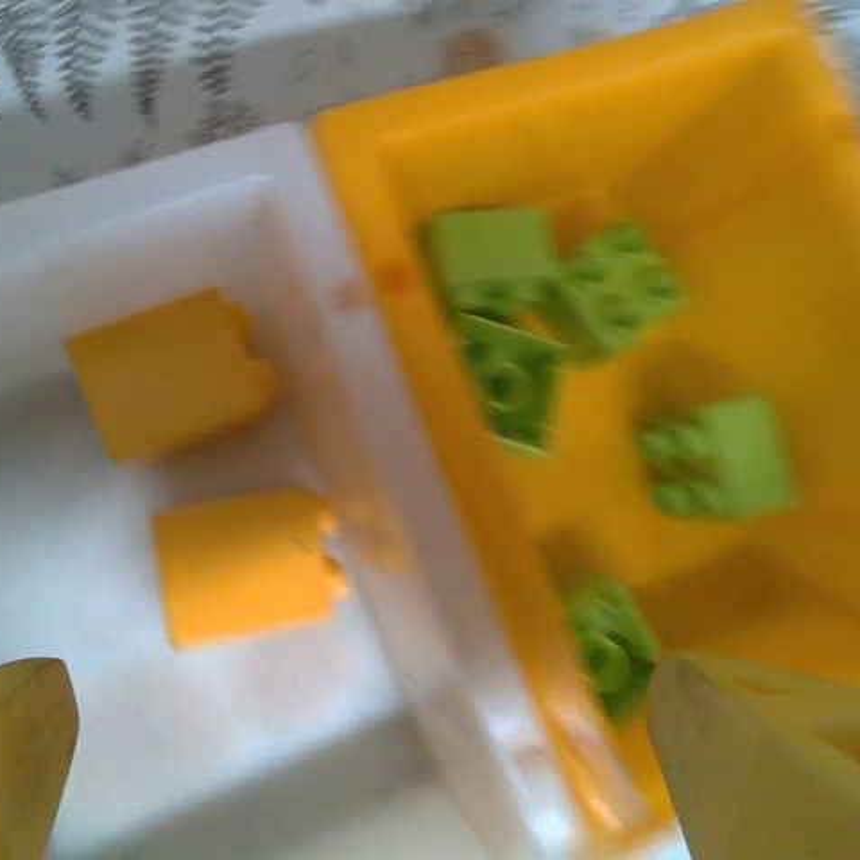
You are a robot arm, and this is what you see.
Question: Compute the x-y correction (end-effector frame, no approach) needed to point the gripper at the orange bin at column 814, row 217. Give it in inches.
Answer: Right by 4.2 inches, up by 1.8 inches

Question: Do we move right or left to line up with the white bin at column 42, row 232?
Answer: Left

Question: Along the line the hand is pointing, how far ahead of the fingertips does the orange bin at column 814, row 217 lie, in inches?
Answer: 3.9 inches

